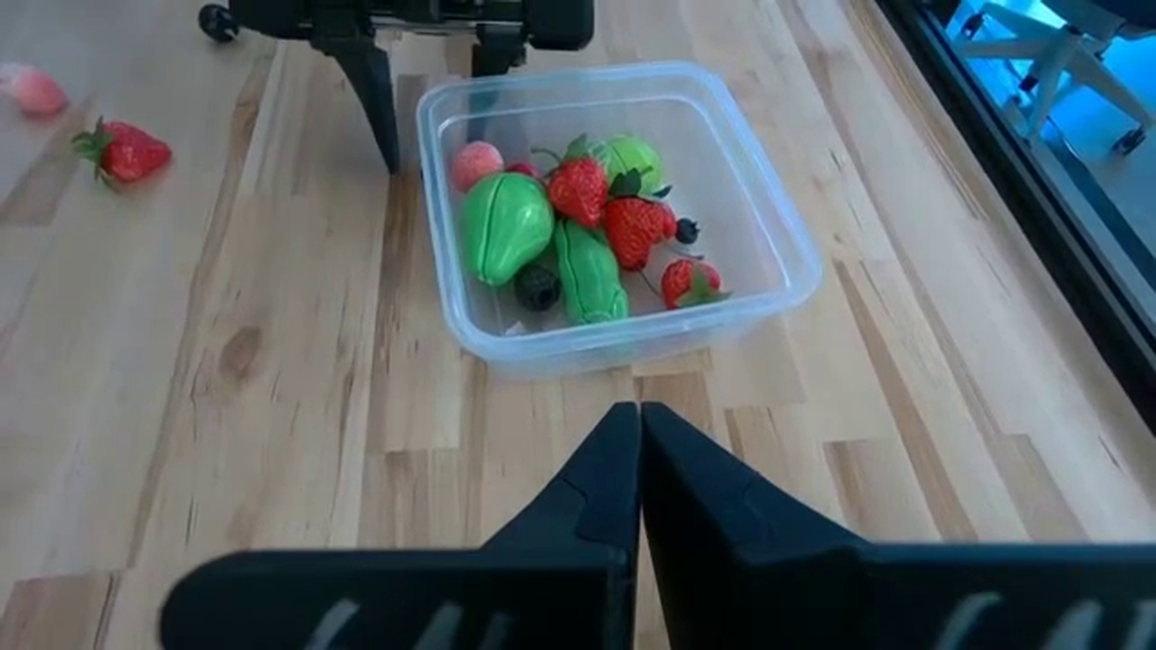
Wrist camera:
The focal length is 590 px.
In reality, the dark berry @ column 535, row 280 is 2.5 cm wide.
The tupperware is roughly 17.3 cm across.
